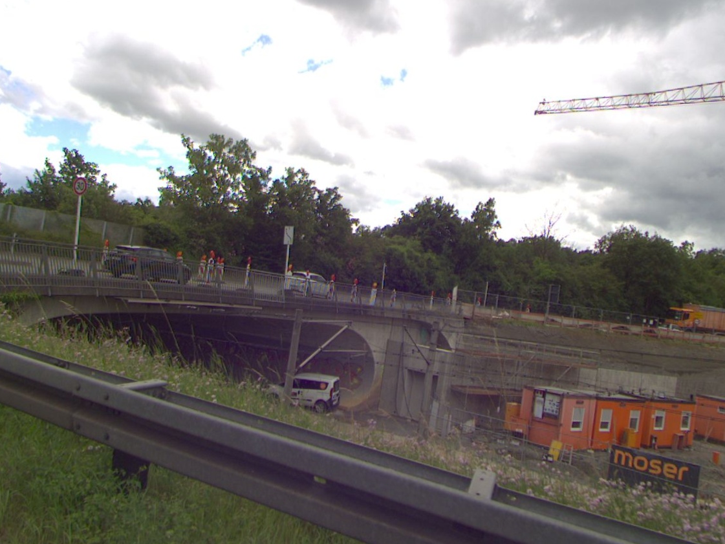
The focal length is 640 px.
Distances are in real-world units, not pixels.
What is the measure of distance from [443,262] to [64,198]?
1394 inches

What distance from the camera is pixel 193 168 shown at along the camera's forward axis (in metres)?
46.7

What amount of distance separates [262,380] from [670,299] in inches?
2157

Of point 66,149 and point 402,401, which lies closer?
point 402,401

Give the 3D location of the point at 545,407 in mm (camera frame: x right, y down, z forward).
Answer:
(9364, 6654, 32812)

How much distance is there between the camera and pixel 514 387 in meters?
39.4

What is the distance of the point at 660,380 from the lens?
47067 millimetres

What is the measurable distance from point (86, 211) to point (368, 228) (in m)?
29.6

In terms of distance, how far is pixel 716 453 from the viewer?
36.6 meters

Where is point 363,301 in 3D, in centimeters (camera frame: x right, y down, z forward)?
(1, 154, 3526)

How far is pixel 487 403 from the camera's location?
38.3 metres

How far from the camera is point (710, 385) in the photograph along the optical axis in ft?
176

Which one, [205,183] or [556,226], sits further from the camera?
[556,226]

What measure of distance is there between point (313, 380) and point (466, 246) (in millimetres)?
34393

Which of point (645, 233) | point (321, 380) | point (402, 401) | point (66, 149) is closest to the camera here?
point (321, 380)

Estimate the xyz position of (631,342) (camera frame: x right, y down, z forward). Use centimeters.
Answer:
(2250, 565, 5360)

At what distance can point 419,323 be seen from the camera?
1628 inches

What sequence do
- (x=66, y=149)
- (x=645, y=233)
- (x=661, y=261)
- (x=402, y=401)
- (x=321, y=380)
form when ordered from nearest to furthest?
(x=321, y=380) → (x=402, y=401) → (x=66, y=149) → (x=661, y=261) → (x=645, y=233)

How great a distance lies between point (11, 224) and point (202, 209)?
13.5 meters

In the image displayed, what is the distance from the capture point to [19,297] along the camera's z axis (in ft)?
56.5

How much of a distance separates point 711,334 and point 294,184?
164 feet

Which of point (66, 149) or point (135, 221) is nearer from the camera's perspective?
point (135, 221)

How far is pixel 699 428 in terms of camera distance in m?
46.1
